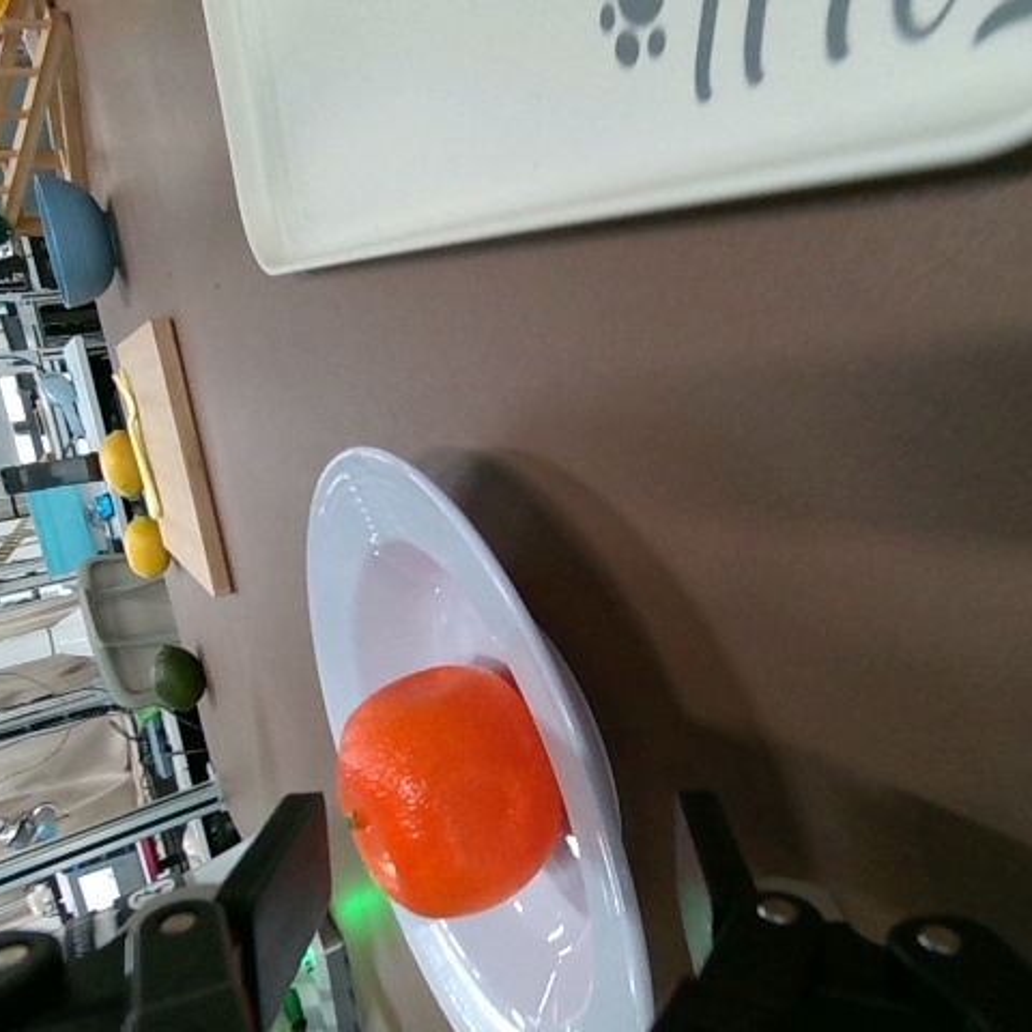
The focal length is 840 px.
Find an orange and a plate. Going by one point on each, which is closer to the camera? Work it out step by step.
Orange: pixel (452, 805), depth ≈ 21.2 cm
Plate: pixel (409, 592), depth ≈ 29.3 cm
Depths: 21.2 < 29.3
Closer to the camera: orange
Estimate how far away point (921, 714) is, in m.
0.141
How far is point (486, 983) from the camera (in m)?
0.285
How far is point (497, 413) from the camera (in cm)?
24.4
